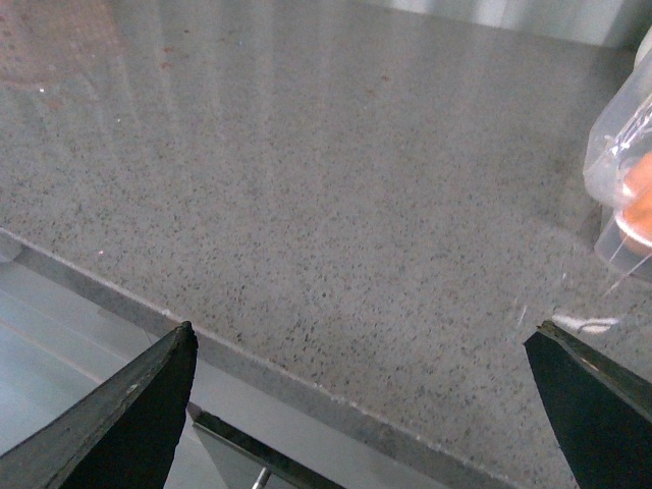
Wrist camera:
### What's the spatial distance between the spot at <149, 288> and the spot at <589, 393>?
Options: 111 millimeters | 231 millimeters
231 millimeters

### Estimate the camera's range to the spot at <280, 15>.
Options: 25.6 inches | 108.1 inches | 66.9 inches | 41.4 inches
25.6 inches

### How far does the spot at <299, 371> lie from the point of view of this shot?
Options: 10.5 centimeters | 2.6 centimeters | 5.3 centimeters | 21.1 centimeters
21.1 centimeters

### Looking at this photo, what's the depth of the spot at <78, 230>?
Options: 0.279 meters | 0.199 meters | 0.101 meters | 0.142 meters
0.279 meters

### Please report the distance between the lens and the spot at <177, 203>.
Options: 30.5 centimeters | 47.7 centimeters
30.5 centimeters

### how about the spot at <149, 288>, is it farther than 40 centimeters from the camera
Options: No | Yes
No

